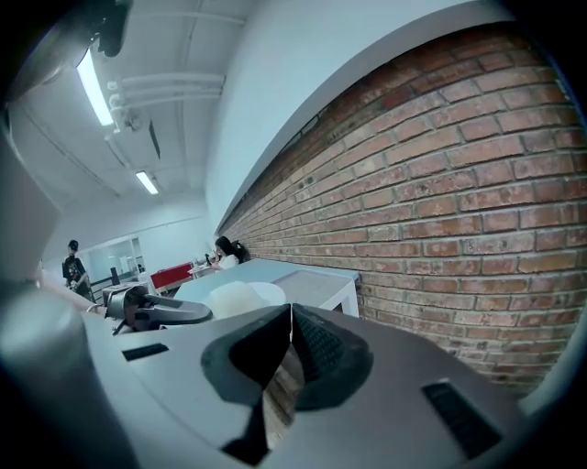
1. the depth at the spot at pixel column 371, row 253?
19.2 inches.
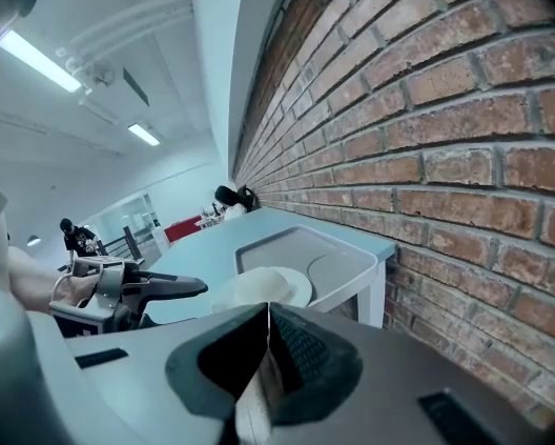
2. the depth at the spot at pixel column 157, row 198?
142.7 inches.
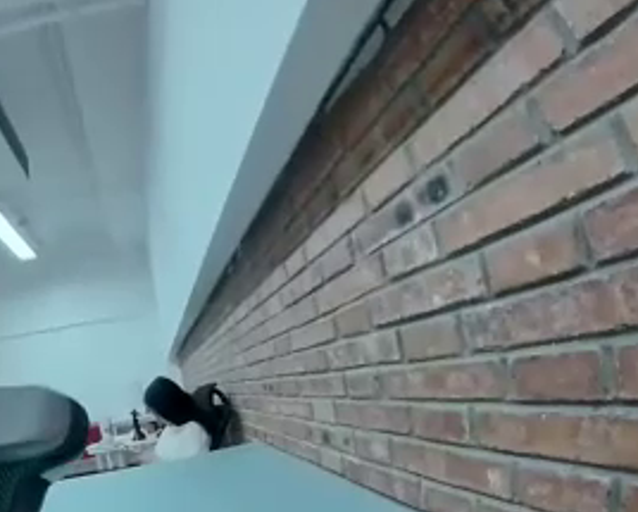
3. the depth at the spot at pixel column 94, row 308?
146.9 inches.
